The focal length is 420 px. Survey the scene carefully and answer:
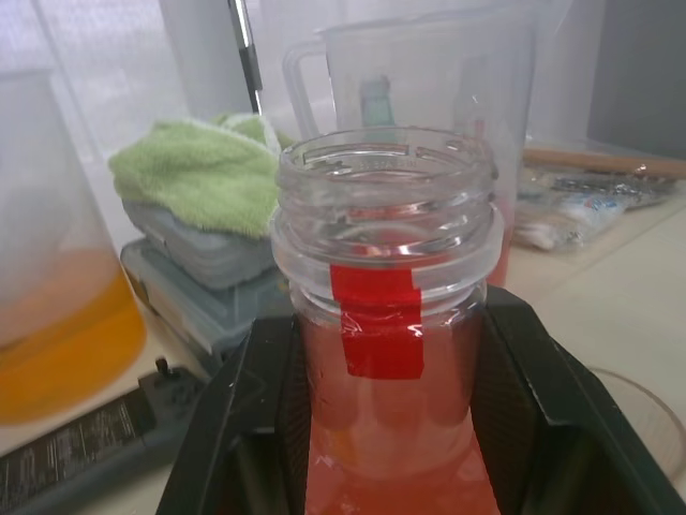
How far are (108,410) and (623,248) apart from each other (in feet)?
1.757

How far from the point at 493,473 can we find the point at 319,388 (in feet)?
0.110

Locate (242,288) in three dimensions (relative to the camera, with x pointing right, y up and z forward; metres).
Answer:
(-0.077, -0.022, 0.327)

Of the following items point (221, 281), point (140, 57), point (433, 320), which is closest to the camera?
point (433, 320)

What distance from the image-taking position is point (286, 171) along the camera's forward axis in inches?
2.78

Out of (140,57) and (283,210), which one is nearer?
(283,210)

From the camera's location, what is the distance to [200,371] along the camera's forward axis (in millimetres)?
344

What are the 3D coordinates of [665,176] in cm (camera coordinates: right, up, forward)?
(43.1, 11.1, 55.8)

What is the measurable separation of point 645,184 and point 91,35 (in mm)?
761

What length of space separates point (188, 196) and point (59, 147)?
4.80 inches

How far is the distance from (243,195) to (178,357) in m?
0.178

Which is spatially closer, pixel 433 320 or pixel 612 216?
pixel 433 320

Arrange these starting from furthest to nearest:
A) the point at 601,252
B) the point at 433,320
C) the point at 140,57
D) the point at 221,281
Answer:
the point at 140,57
the point at 601,252
the point at 221,281
the point at 433,320

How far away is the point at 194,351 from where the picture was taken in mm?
325

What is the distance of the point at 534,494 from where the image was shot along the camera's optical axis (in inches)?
2.46

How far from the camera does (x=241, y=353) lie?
0.069m

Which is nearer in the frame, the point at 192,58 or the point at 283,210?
the point at 283,210

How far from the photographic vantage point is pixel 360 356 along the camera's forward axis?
6.9 cm

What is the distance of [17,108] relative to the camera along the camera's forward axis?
29.4cm

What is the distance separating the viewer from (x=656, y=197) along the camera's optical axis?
1.739 ft

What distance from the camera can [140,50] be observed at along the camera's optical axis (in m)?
0.594

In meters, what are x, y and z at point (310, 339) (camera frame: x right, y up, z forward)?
(-0.006, -0.014, 0.074)

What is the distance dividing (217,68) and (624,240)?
61.7 centimetres
